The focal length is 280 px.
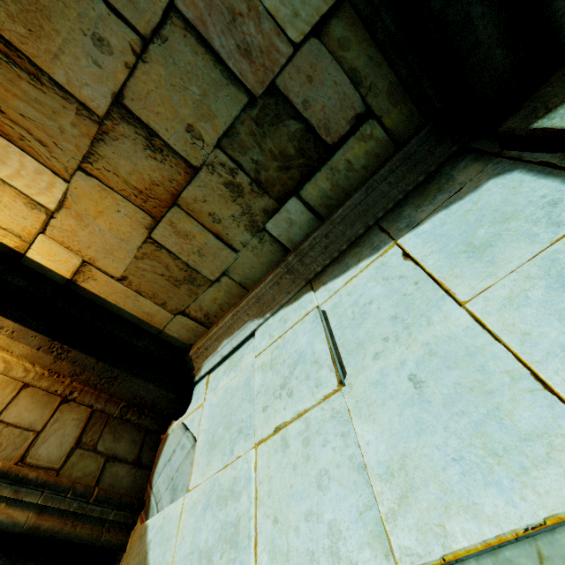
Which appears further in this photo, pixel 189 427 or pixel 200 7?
pixel 189 427

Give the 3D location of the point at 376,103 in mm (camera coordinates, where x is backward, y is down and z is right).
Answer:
(-2195, -1389, 731)

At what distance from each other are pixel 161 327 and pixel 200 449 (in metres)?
1.36

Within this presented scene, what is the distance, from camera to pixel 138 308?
9.86 ft

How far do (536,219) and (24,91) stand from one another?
3.29 metres

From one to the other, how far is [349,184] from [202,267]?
1588 mm

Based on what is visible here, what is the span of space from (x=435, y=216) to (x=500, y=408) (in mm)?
1299

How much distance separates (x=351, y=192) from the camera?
8.32 feet

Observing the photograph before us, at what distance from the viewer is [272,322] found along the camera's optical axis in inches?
108

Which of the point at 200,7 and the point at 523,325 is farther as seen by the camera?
the point at 200,7

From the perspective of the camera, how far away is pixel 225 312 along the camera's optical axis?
3.12 m

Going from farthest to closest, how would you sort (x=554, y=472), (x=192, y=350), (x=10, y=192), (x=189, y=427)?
(x=192, y=350)
(x=189, y=427)
(x=10, y=192)
(x=554, y=472)

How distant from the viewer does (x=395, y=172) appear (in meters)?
2.33

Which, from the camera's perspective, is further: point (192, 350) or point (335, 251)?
point (192, 350)

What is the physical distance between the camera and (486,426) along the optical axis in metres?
1.05

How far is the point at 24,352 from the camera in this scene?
95.5 inches

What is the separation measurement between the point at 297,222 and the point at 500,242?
1.58 metres

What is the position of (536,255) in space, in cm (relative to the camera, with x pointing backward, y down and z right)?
(-130, -12, 117)

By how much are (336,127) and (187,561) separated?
319 centimetres

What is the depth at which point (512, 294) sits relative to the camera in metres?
1.26

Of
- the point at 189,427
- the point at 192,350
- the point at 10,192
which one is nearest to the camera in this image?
the point at 10,192

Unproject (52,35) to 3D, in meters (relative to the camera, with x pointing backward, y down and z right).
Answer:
(-1.85, -1.61, -1.50)

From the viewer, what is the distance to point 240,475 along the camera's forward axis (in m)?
1.86
